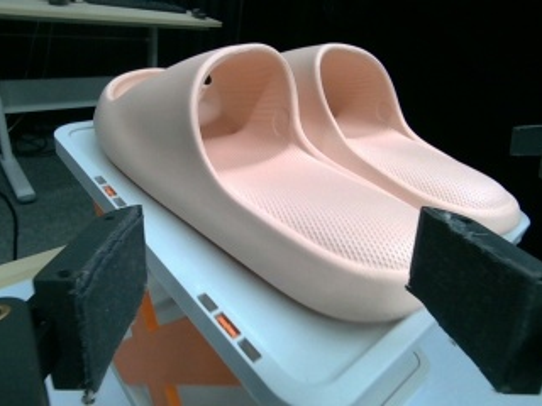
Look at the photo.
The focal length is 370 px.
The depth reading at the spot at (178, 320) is 170mm.
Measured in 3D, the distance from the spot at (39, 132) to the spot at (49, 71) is 403mm.
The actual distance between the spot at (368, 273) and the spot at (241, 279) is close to 56mm.
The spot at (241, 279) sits 164mm from the camera.
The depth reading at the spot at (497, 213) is 203mm.
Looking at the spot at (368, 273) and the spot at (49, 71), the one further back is the spot at (49, 71).
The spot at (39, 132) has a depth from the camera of 1986mm.
